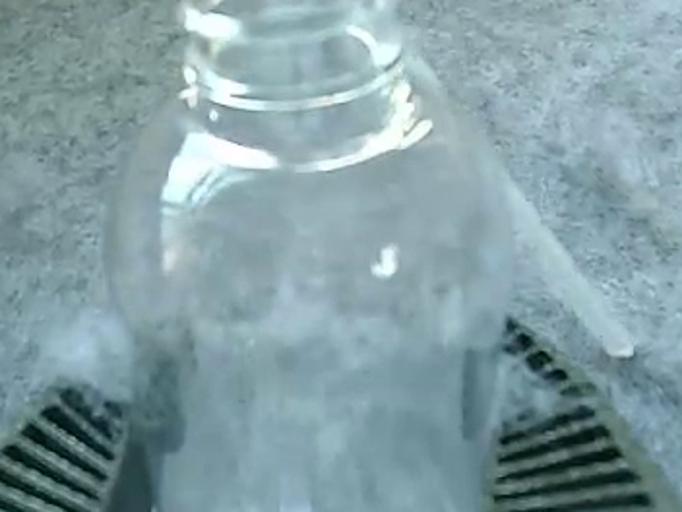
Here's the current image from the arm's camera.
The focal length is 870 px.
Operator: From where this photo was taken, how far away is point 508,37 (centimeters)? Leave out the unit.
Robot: 28.8
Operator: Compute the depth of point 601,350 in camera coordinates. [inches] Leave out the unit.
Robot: 8.6
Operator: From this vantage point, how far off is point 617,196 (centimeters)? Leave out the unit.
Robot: 24.7
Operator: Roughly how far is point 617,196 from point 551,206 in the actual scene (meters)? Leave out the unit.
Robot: 0.018
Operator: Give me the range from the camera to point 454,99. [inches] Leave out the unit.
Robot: 10.7
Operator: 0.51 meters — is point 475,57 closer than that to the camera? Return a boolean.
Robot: true
